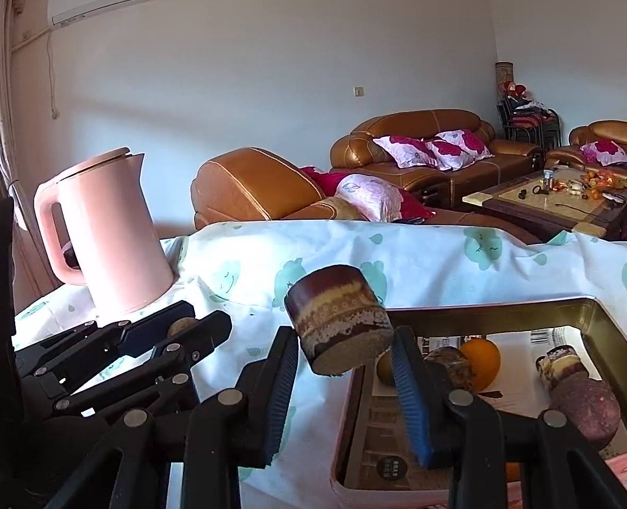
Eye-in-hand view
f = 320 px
Operator: What's the camera-distance offset of the point at x=245, y=244 beyond the dark purple fruit at x=586, y=408, in cm? Just the number.
Robot: 29.7
Operator: Camera distance of the point at x=508, y=93, in cm? Just the number.
Robot: 311.0
Operator: Depth-wise, which is further back, the point at x=538, y=400 or the point at x=422, y=164?
Robot: point at x=422, y=164
Operator: Guess how far the point at x=469, y=218 is from the lens. (Unit: cm) Just the number.
Robot: 141.4
Operator: Say the depth of the point at x=381, y=500. (Unit: cm) Just the number.
Robot: 11.2
Operator: Between the point at x=422, y=164 and the dark purple fruit at x=586, y=408, how far is it, in cm? Just the number.
Robot: 232.1
